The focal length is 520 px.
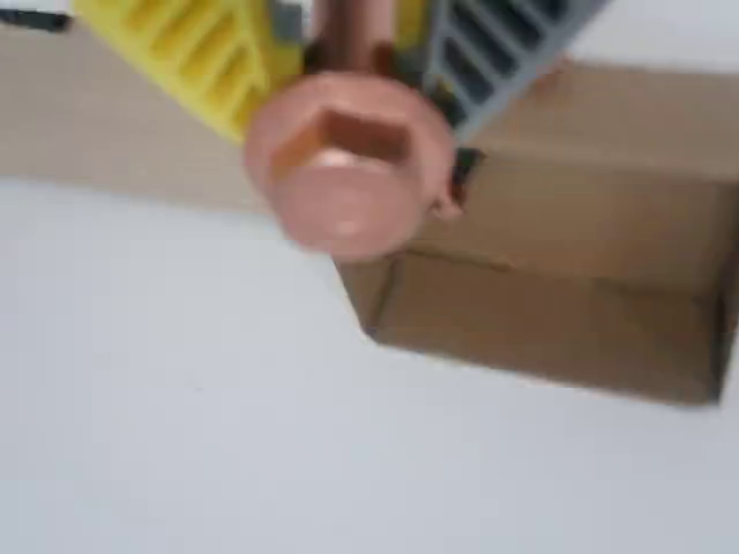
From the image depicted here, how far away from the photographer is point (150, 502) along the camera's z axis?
1.475 ft

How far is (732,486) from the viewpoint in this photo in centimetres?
37.6

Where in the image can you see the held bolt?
[348, 173]

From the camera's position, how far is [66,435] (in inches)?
17.91

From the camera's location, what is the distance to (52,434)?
0.457m
